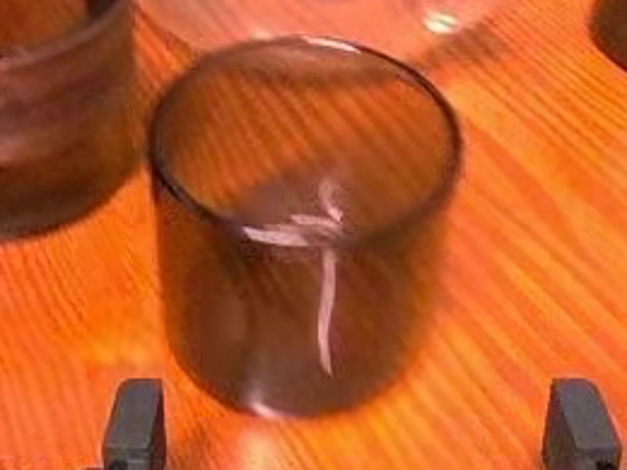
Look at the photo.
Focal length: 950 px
**Question:** Straight-line distance, the spot at 208,128 to the spot at 471,155? Use cm.
**Answer:** roughly 9.5 centimetres

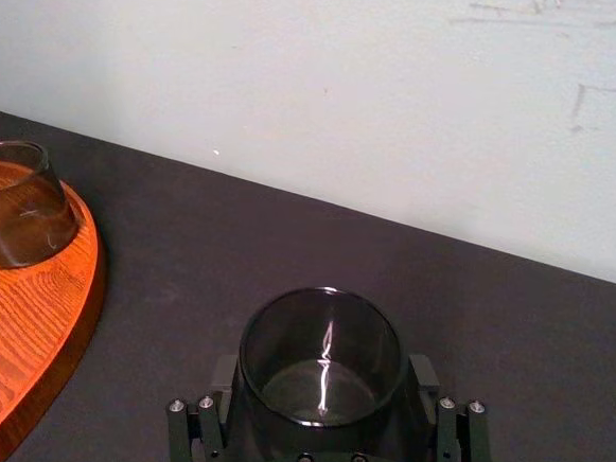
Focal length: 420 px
**Question:** Straight-line distance, the spot at 516,43 to the spot at 293,248? Use cm.
**Answer:** roughly 19.1 centimetres

